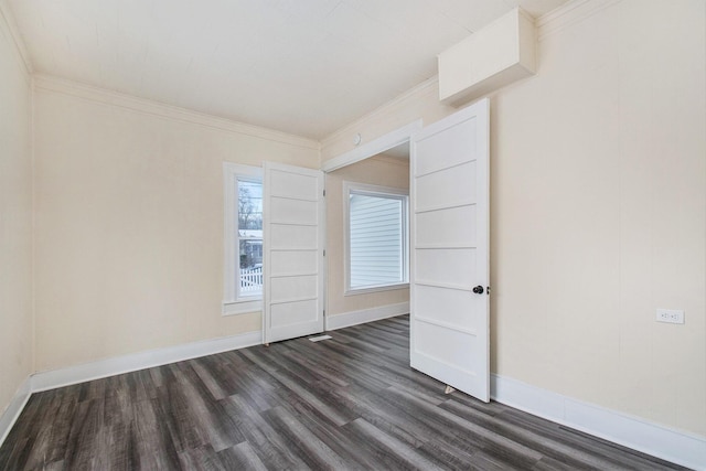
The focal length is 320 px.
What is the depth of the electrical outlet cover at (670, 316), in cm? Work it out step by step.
Edge pixels: (655, 315), (684, 317)
Actual size ≈ 16.6 cm
Size in pixels = √((684 - 655)² + (317 - 315)²) = 29 px
Depth = focal length × actual size / size in pixels = 320 × 16.6 / 29 = 183.2 cm
